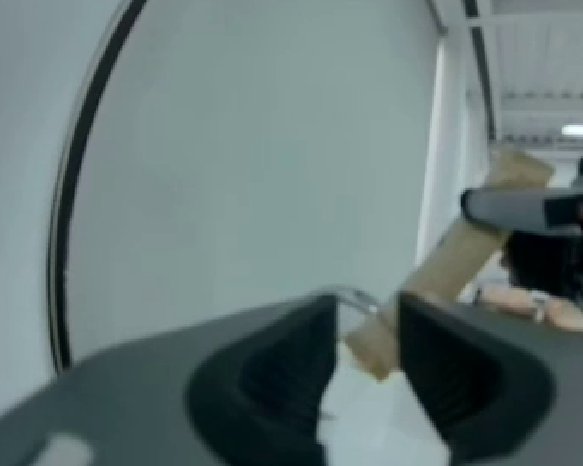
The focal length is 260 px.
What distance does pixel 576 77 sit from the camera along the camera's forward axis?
4.050 ft

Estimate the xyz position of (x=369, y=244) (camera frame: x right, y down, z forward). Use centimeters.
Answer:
(27.4, 4.7, 91.1)

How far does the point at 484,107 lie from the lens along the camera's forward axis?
7.132 feet

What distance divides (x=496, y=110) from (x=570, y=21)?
1419 mm

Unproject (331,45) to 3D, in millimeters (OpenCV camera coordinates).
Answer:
(83, -490, 561)

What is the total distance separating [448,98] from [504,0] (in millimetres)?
942

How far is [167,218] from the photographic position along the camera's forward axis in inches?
15.81

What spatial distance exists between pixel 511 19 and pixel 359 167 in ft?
5.66

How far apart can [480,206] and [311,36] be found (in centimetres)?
58.9

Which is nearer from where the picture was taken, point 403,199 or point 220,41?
point 220,41

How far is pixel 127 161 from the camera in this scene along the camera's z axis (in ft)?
1.12

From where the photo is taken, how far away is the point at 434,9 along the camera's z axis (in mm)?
1026

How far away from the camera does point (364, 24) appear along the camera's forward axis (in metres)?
0.64

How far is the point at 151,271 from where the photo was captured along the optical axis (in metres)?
0.40

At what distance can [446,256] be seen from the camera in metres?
0.17

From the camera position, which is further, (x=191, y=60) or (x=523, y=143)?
(x=523, y=143)

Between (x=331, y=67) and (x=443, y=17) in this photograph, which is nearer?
(x=331, y=67)

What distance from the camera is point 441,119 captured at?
4.171 feet

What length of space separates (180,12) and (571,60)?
3000 millimetres

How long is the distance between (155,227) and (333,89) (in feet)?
1.73

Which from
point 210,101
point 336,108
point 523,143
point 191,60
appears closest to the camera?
point 191,60

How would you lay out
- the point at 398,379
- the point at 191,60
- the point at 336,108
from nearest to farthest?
the point at 191,60
the point at 398,379
the point at 336,108

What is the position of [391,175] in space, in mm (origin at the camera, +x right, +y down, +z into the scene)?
(399, -224, 968)
